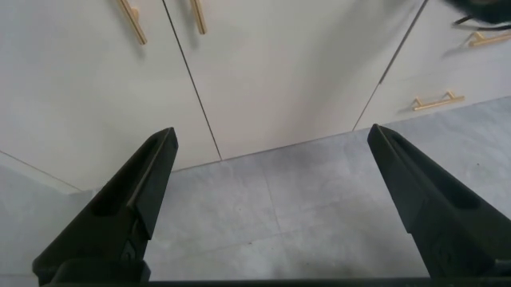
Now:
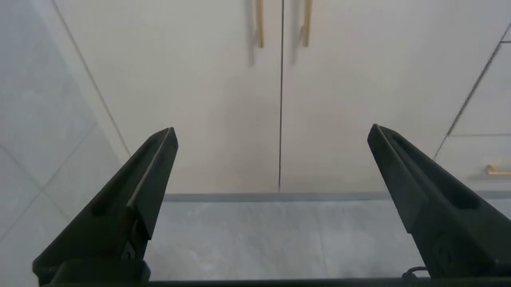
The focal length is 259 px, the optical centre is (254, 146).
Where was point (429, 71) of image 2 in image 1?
[356, 30]
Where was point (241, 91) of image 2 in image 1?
[142, 86]
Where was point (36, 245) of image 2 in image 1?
out of view
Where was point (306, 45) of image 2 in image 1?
[203, 32]
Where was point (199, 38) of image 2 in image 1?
[54, 41]
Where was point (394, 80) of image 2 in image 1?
[319, 45]
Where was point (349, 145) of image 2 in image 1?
[281, 110]
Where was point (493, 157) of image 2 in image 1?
[420, 92]
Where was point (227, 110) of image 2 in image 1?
[133, 107]
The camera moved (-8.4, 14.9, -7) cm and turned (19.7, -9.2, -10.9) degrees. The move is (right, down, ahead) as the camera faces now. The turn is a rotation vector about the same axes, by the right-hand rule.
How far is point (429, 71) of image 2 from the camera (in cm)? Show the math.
In image 1: (356, 30)
Lens distortion: small
With the camera's turn undone = (356, 30) rotated by (-19.7, 9.2, 10.9) degrees = (410, 145)
Disparity in y = 145 - 71 = 74 px
Pixels from centre = 145 - 146 = -1 px
Depth = (focal length * move down - pixels from centre * move ahead) / disparity = (259 * 14.9 - (-1) * (-7)) / 74 = (3859.1 - 7) / 74 = 3852.1 / 74 = 52.1 cm
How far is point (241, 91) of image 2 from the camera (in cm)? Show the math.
In image 1: (142, 86)
Lens distortion: small
With the camera's turn undone = (142, 86) rotated by (-19.7, 9.2, 10.9) degrees = (195, 162)
Disparity in y = 162 - 91 = 71 px
Pixels from centre = 162 - 146 = 16 px
Depth = (focal length * move down - pixels from centre * move ahead) / disparity = (259 * 14.9 - 16 * (-7)) / 71 = (3859.1 - (-112)) / 71 = 3971.1 / 71 = 55.9 cm
